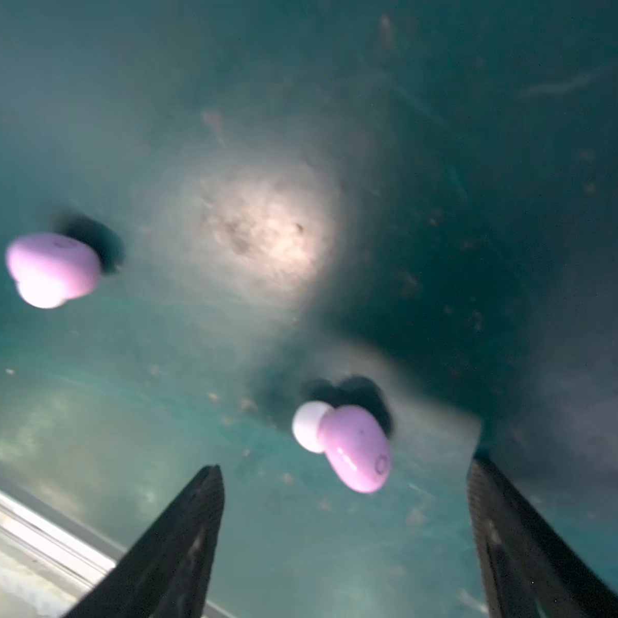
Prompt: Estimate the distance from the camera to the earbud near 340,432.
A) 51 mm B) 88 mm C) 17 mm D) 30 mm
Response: B

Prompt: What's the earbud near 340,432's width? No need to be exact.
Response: 16 mm

